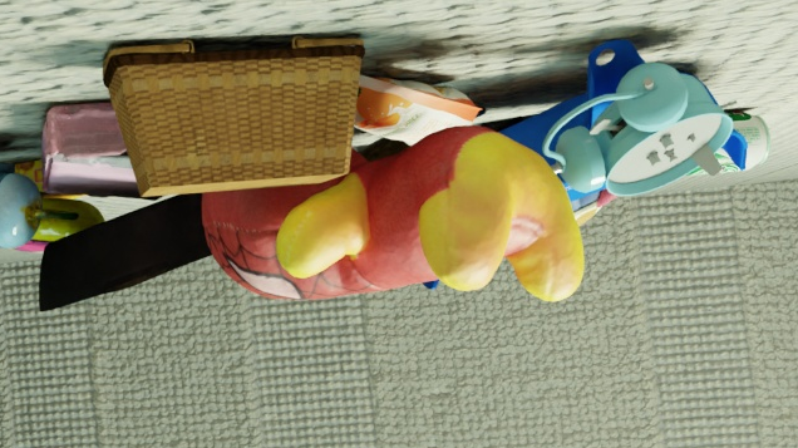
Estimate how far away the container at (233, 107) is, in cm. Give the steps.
Endpoints: (102, 78), (361, 66)
Physical span ~ 11.8 cm
Span in pixels = sqrt((361 - 102)**2 + (78 - 66)**2) = 259 px
Focal length ~ 1150 px
Depth = focal length * physical span / span in pixels = 1150 * 11.8 / 259 = 52.4 cm
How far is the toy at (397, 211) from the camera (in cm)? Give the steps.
Endpoints: (202, 215), (575, 215)
Physical span ~ 20.0 cm
Span in pixels = 575 - 202 = 373 px
Depth = focal length * physical span / span in pixels = 1150 * 20.0 / 373 = 61.7 cm
